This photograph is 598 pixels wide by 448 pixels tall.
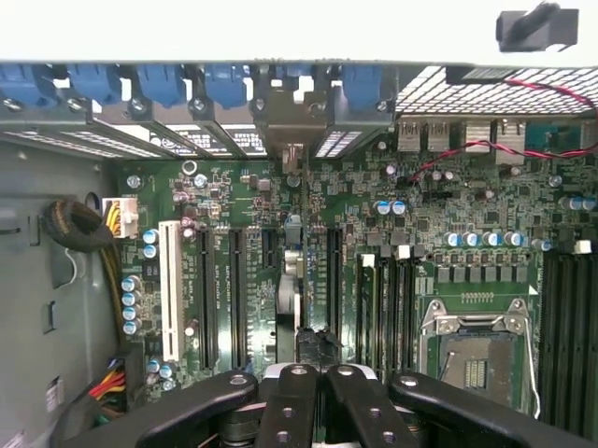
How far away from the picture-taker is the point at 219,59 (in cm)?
8.1

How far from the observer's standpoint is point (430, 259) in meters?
0.239

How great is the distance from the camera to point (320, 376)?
0.379ft

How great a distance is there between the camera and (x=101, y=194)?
22.2 cm

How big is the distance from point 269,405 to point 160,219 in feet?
0.562

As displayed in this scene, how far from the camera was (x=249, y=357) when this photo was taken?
0.786 feet

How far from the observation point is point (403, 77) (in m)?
0.130

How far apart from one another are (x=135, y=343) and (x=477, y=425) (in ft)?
0.691

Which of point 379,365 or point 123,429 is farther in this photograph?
point 379,365

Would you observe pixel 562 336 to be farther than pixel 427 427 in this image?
Yes

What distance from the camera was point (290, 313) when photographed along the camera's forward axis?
0.172 meters

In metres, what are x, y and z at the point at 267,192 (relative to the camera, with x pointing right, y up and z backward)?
(-0.019, 0.023, -0.233)

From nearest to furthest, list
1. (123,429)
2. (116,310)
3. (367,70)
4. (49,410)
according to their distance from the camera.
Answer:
(123,429) < (367,70) < (49,410) < (116,310)

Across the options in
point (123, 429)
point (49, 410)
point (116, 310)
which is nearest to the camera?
point (123, 429)

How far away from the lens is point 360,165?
9.18 inches

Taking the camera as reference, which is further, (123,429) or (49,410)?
(49,410)

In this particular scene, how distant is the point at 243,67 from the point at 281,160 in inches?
4.68

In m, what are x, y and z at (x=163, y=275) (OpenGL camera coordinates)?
(-0.083, -0.029, -0.225)

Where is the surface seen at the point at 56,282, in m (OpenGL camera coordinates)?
(-0.120, -0.027, -0.182)

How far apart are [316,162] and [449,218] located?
3.68 inches

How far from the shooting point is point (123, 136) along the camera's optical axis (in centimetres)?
15.3

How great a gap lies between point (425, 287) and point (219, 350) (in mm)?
141

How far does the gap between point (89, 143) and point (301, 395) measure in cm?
14.3
